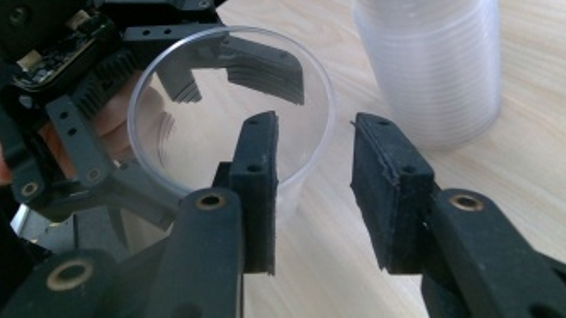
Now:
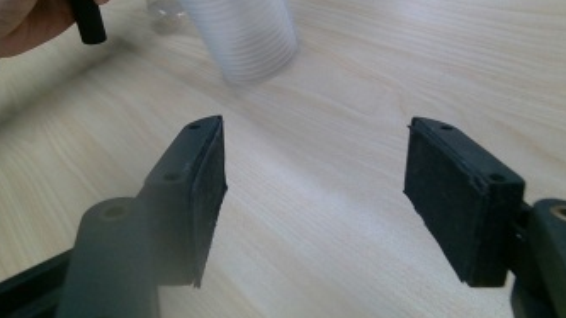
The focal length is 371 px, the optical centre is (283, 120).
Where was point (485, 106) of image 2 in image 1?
out of view
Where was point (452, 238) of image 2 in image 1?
on the gripper
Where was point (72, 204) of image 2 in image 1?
hidden
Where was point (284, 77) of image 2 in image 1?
[480, 149]
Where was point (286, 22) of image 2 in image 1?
[493, 84]
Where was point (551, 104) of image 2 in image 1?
out of view
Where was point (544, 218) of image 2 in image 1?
on the gripper
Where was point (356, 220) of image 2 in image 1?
out of view
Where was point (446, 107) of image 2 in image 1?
out of view
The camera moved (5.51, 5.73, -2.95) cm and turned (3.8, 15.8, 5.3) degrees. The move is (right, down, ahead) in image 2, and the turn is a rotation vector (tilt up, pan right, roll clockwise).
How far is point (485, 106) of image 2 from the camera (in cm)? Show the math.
Same point in image 1: out of view, so can't triangulate
Estimated depth ~ 20.7 cm
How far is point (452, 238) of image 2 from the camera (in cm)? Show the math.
Same point in image 1: it moves with the camera, so can't triangulate
Estimated depth ~ 8.2 cm
